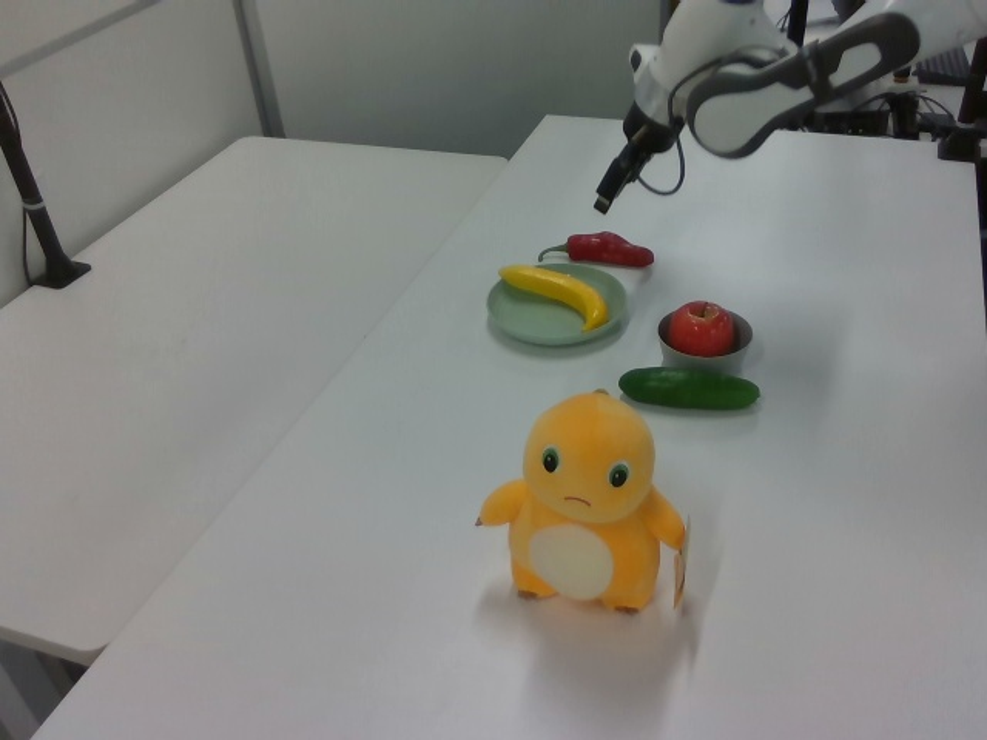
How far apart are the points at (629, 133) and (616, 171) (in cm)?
5.3
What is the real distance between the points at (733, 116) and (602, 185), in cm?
25.8
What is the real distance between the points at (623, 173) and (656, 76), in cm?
13.4
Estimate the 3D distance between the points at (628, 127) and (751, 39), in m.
0.201
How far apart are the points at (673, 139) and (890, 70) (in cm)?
32.4
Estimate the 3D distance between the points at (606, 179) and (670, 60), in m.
0.180
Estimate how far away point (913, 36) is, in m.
0.927
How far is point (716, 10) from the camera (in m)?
1.062
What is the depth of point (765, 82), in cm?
100.7
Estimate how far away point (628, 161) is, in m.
1.243
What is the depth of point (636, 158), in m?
1.248
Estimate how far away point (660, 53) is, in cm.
114.5
